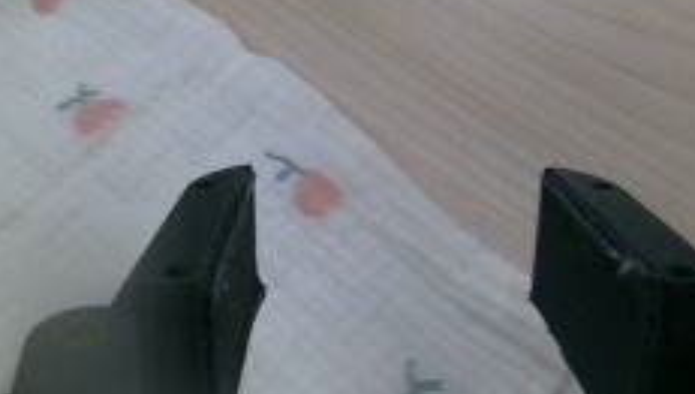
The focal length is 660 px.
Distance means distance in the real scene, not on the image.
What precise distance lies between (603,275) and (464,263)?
0.311 feet

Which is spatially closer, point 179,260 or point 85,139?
point 179,260

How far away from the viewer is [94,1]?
0.248m

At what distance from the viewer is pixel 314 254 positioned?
18.0 cm

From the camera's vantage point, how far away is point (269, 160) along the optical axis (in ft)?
0.649

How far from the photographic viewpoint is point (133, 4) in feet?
0.801

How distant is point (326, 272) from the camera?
0.580 ft

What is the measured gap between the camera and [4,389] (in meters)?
0.172

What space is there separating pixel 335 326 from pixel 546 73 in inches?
3.99

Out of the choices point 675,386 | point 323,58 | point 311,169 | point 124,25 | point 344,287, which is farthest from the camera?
point 124,25

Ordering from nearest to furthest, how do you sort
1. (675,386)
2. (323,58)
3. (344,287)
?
(675,386) → (344,287) → (323,58)

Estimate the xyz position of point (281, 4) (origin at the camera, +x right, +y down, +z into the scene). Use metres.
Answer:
(-0.024, -0.069, 0.233)

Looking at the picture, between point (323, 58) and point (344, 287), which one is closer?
point (344, 287)

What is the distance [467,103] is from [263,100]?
6.5 centimetres

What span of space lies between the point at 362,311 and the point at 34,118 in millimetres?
134

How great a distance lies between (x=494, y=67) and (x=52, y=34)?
0.163m

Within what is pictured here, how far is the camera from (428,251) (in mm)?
176

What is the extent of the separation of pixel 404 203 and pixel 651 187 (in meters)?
0.066

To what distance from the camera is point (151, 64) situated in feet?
0.741

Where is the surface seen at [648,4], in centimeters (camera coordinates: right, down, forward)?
(9.7, -6.2, 21.0)

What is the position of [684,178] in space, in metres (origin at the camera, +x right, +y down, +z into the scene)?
(0.091, -0.005, 0.177)

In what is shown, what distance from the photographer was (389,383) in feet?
0.523

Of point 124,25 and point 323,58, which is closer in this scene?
point 323,58
